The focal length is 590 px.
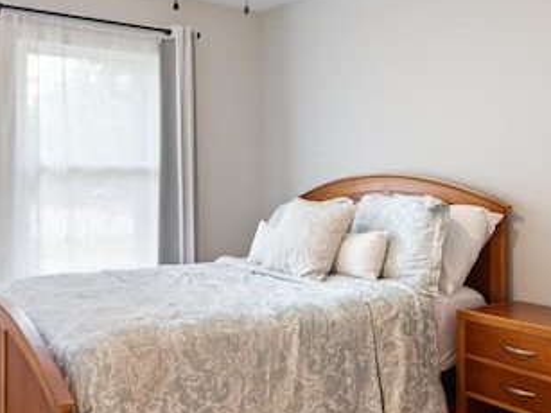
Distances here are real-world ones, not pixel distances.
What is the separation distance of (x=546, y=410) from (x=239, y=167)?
8.75 ft

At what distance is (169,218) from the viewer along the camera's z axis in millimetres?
3987

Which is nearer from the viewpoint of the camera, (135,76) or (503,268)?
(503,268)

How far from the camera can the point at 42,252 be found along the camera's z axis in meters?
3.47

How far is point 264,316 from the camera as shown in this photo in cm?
221

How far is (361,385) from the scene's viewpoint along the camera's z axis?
2.40 m

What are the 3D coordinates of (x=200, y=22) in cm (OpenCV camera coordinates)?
(-55, -132, 416)

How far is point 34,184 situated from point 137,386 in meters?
2.02

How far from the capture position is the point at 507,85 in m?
2.98

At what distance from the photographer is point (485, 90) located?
3063 millimetres

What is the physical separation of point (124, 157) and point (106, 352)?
7.14 feet

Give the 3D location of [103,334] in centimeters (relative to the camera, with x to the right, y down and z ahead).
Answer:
(-55, 40, 187)

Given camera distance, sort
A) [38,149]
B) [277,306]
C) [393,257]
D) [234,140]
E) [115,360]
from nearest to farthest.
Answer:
[115,360]
[277,306]
[393,257]
[38,149]
[234,140]

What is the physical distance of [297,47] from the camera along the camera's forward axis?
417 cm

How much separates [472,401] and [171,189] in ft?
7.33

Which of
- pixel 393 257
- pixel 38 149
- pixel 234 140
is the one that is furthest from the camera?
pixel 234 140

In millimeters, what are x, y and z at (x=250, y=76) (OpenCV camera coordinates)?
(-197, -994, 4464)

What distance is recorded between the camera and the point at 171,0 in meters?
4.02

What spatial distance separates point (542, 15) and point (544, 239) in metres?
1.05

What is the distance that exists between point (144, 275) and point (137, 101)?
1.38 m

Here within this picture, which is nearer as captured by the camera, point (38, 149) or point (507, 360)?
point (507, 360)

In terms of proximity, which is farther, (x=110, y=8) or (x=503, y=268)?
(x=110, y=8)

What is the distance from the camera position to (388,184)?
346 centimetres
